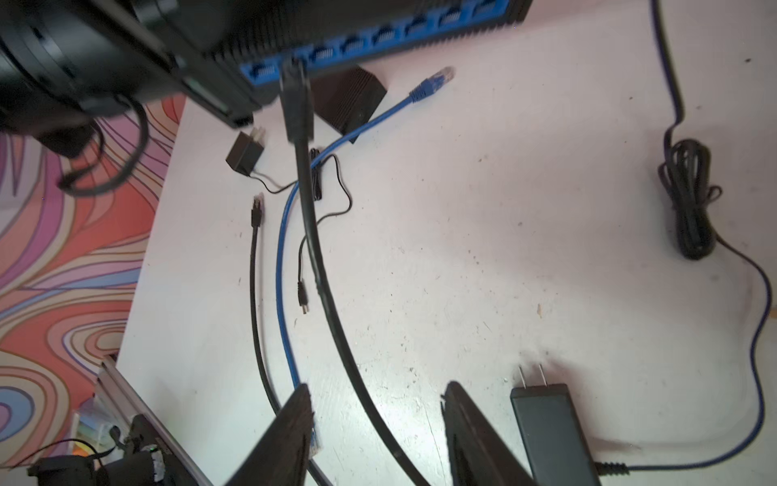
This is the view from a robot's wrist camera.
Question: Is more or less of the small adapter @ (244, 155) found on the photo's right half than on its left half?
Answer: Less

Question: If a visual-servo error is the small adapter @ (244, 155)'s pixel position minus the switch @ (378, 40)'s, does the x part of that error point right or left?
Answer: Left

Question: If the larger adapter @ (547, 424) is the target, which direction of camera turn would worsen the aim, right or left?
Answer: Left

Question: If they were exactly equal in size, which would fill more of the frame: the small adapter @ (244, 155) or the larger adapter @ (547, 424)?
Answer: The larger adapter

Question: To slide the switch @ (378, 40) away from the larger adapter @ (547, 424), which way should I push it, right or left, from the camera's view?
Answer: Left

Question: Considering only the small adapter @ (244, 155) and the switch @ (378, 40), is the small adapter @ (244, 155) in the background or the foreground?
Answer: The background

